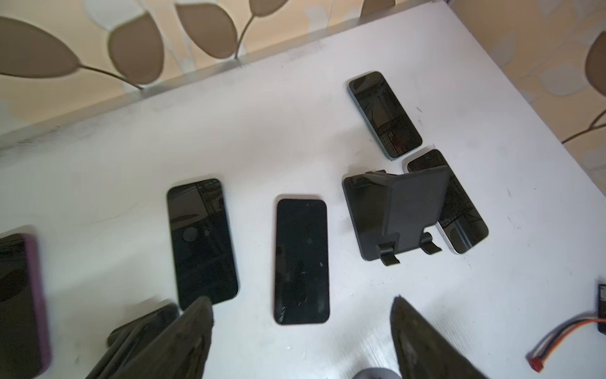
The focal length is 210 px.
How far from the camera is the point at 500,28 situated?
45.7cm

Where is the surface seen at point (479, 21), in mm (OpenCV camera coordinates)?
(405, -357, 482)

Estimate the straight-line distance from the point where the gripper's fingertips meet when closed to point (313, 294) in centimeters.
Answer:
19.2

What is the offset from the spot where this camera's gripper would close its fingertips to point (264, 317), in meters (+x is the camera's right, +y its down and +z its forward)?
(-0.047, 0.098, 0.163)

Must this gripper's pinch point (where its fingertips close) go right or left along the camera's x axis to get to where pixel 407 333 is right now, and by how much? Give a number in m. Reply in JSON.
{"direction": "right", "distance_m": 0.039}

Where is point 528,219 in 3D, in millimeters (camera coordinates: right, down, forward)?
(367, 47, 341)

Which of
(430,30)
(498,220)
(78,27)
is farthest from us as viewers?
(430,30)

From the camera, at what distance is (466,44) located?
43.6cm

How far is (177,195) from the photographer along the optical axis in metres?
0.278

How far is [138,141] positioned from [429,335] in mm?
372

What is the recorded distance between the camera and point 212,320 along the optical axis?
0.316 ft

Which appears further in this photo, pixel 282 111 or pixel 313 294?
pixel 282 111

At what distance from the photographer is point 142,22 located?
0.886ft

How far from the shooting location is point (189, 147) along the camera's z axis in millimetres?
305

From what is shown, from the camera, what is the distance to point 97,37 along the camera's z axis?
25.9cm

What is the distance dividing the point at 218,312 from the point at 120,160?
23.2 cm

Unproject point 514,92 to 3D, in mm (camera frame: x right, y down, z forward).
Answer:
(418, -177, 416)

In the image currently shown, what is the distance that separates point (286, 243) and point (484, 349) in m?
0.293

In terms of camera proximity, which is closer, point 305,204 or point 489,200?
point 305,204

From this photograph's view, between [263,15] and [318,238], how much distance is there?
1.120 feet

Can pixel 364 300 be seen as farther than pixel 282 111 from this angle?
No

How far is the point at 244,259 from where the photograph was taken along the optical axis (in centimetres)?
27.4

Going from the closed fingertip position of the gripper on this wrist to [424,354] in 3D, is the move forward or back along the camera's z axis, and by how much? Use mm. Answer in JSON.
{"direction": "back", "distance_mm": 27}

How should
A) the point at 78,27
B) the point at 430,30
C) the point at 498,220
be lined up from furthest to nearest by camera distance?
the point at 430,30 → the point at 498,220 → the point at 78,27

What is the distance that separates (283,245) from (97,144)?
287 millimetres

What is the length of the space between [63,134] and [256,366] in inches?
14.95

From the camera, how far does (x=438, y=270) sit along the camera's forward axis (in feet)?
0.985
